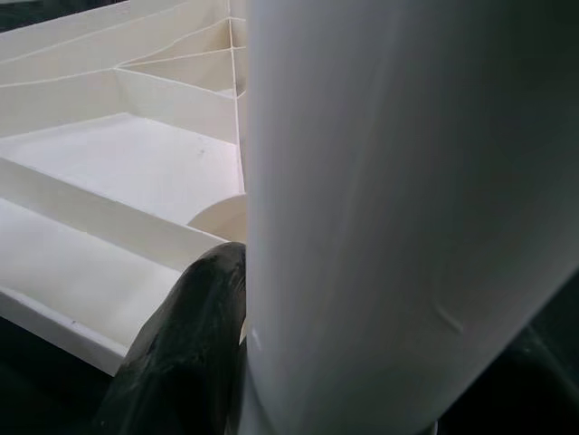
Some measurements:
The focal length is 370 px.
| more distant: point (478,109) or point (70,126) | Point (70,126) |
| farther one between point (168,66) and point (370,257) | Point (168,66) |
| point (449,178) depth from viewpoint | 1.9 in |
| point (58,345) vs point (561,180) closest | Point (561,180) |
